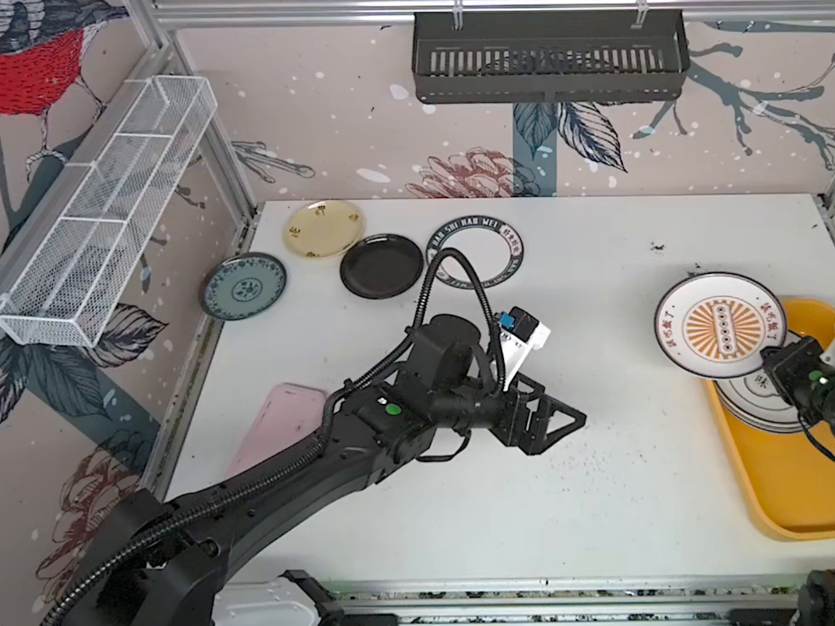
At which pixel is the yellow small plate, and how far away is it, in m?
(335, 227), 1.185 m
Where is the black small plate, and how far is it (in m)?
(384, 265), 1.101 m
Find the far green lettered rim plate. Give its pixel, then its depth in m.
(511, 237), 1.159 m
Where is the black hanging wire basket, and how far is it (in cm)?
(641, 55), 95.0 cm
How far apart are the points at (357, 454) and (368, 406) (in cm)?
6.3
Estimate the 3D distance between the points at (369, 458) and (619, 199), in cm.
82.0
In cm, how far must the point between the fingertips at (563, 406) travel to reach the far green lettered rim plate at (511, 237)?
45.2
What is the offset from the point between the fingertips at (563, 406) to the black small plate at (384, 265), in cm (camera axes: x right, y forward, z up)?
-29.0, 33.2, 17.0
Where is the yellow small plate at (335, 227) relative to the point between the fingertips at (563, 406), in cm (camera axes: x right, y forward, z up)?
-40.0, 41.6, 24.2
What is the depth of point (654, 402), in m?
0.96
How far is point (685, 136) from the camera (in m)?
1.16
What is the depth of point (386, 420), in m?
0.60
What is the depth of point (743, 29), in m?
1.01
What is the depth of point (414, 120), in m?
1.13
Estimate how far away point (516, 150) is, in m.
1.19
